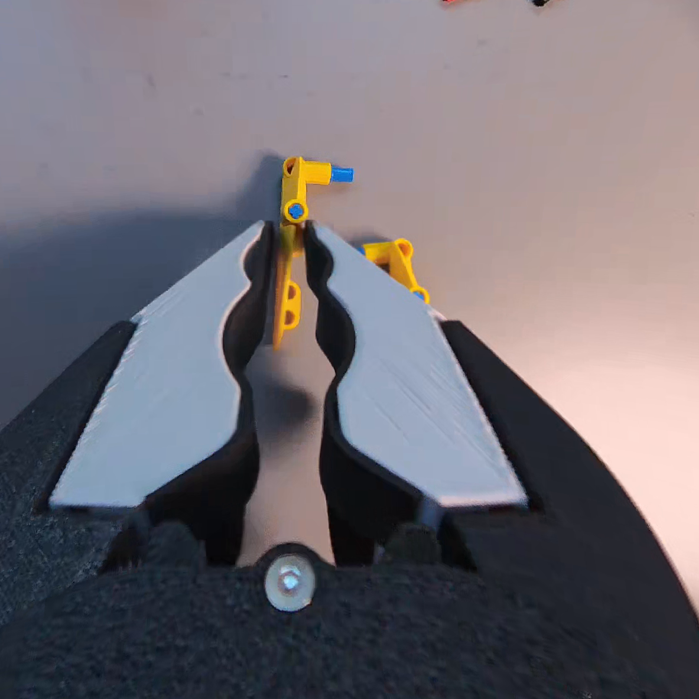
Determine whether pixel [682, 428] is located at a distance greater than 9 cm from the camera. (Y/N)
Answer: Y
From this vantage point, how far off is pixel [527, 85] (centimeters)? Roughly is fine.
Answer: Its depth is about 17 cm.
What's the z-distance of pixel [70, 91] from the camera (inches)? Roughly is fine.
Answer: It's about 5 in away.
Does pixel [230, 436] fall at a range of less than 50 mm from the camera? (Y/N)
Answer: N
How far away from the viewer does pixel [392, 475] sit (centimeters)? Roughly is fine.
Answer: Its depth is about 7 cm.
